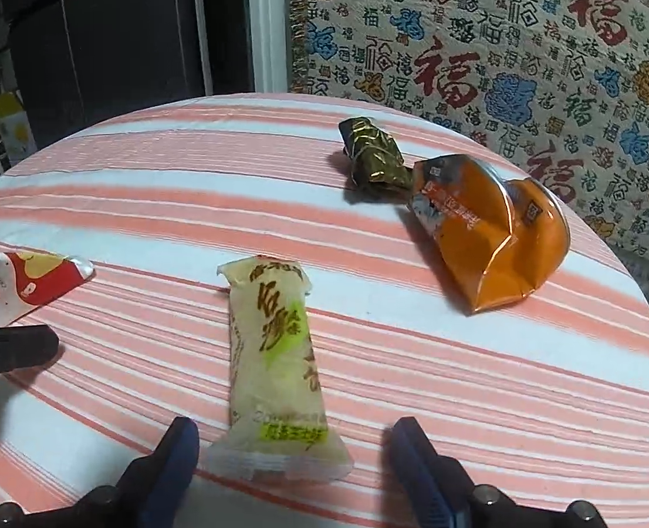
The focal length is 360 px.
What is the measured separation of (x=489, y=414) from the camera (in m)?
0.127

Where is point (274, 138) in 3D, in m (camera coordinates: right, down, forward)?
(-0.043, -0.115, 0.310)

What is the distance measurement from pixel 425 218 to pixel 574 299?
10.8 centimetres

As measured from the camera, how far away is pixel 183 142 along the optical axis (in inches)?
12.02

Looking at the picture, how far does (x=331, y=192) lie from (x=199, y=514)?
202 mm

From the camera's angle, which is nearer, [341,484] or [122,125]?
[341,484]

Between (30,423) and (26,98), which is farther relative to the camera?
(26,98)

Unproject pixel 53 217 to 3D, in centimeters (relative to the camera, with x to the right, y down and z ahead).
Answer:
(-20.3, -4.6, 21.8)

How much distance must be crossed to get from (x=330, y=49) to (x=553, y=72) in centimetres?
41.1

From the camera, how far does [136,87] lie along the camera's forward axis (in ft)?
2.425

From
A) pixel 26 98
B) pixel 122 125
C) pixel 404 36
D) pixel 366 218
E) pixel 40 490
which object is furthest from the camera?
pixel 26 98

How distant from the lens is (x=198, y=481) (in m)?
0.100

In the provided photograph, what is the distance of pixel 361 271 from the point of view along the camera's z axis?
184 millimetres

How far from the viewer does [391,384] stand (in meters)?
0.136

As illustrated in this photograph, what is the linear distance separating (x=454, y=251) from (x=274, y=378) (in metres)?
0.111

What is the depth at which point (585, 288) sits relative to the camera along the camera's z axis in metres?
0.194

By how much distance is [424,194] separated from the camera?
7.87 inches

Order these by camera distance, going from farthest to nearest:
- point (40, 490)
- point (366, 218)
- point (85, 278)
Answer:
point (366, 218), point (85, 278), point (40, 490)

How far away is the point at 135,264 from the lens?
0.587 feet

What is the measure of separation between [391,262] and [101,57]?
3.194 ft

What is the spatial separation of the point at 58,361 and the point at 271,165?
0.654 ft

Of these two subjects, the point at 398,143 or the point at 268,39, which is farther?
the point at 268,39

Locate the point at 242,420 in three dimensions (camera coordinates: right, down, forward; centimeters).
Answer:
(-2.4, 4.5, 9.6)
